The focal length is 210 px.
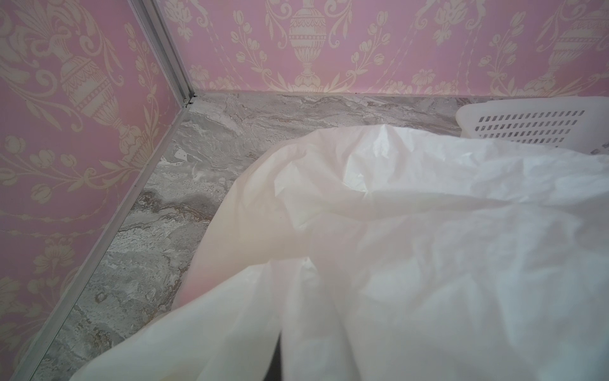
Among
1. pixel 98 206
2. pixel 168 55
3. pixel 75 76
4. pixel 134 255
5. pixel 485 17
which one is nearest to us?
pixel 134 255

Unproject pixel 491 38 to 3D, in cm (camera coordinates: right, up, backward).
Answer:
(39.8, 29.2, -44.9)

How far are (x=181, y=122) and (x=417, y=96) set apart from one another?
55.3cm

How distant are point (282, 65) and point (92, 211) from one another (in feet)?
1.52

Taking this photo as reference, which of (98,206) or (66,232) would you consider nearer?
(66,232)

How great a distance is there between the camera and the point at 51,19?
0.29 m

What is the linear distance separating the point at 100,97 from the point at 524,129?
69.8 centimetres

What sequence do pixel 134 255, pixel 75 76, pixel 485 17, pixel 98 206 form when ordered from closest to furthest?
pixel 134 255 < pixel 75 76 < pixel 98 206 < pixel 485 17

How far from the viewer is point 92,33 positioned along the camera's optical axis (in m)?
0.34

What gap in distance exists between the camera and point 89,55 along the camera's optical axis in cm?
34.2

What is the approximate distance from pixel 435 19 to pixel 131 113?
635mm

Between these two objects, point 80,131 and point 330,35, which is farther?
point 330,35

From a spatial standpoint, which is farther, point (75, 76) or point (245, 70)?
point (245, 70)

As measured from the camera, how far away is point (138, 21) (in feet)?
1.41

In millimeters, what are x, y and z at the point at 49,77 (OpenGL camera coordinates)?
(-345, 139, -291)

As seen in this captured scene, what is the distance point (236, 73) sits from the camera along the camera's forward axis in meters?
0.54

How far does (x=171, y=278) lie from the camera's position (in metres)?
0.28

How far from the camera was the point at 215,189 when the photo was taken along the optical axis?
365mm

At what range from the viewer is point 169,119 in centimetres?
53.6

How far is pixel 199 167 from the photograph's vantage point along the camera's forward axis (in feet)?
1.29

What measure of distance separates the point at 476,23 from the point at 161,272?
69.7 cm

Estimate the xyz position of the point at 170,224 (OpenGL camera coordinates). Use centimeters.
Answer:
(-20.2, -5.4, -32.7)

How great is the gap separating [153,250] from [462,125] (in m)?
0.46
